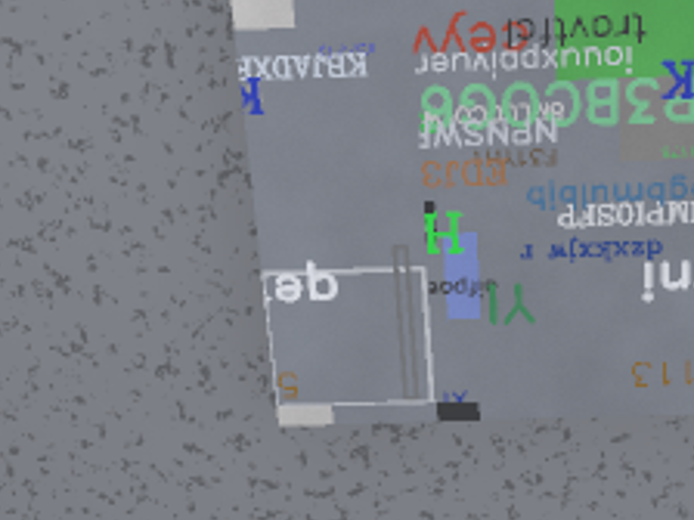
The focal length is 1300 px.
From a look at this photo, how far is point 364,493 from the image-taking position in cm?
38.8

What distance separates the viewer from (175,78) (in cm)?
35.2

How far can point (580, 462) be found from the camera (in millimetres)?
376

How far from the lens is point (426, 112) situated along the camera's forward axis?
0.334 meters

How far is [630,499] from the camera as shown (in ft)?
1.241

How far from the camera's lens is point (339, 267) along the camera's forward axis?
351 millimetres

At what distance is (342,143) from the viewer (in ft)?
1.114

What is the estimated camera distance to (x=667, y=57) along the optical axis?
0.321 metres

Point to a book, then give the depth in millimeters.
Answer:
(491, 44), 326 millimeters
